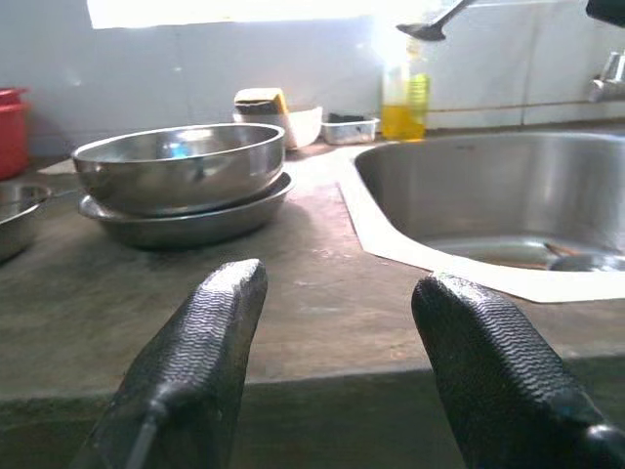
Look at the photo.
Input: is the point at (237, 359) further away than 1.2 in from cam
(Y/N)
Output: Y
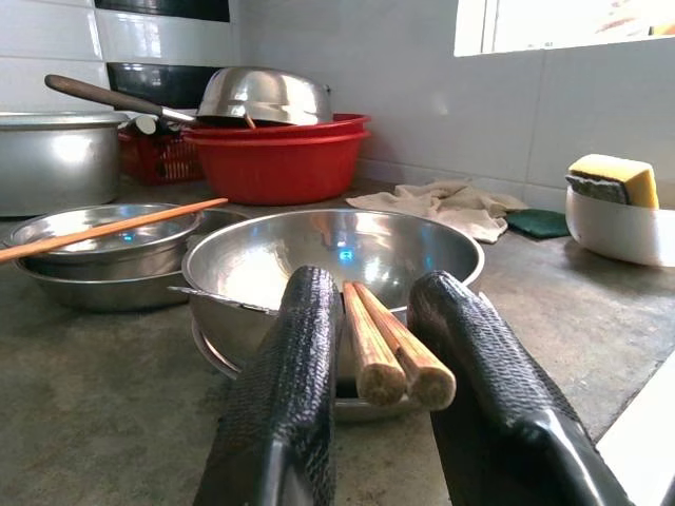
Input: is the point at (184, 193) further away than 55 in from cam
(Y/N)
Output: N
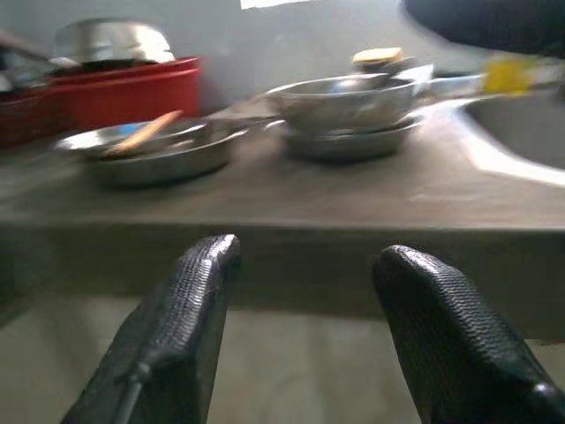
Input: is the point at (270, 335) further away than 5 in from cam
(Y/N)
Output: Y
